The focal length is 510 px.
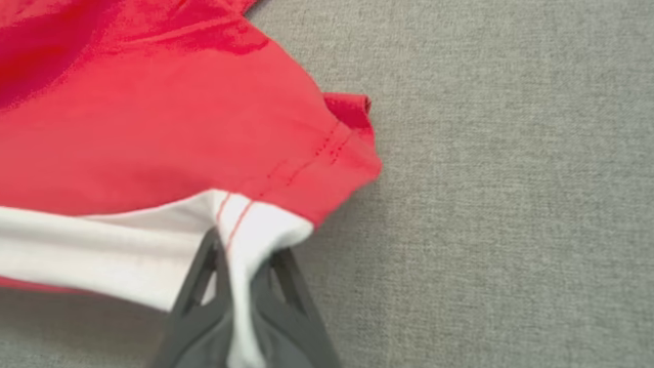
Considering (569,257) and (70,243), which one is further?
(569,257)

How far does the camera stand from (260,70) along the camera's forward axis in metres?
0.22

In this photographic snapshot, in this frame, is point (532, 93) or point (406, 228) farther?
point (532, 93)

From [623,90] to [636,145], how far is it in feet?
0.08

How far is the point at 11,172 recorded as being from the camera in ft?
0.56

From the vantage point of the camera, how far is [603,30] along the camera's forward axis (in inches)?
8.99

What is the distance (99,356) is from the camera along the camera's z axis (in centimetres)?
17.6

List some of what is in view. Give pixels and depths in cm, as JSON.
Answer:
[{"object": "garment", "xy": [82, 55], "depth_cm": 22.9}]

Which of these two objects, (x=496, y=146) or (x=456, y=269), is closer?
(x=456, y=269)

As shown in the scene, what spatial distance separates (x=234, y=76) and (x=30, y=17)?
97 millimetres

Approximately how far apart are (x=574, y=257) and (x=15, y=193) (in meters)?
0.19

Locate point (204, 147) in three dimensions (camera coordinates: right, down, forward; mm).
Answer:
(-43, -13, 177)

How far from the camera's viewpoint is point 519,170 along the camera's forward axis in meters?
0.19

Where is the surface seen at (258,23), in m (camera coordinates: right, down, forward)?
(-0.035, -0.082, 0.260)

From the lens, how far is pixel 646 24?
0.746 feet

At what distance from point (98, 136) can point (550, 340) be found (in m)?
0.17

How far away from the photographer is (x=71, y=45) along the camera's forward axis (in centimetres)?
22.4

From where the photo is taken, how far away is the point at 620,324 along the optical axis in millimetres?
163
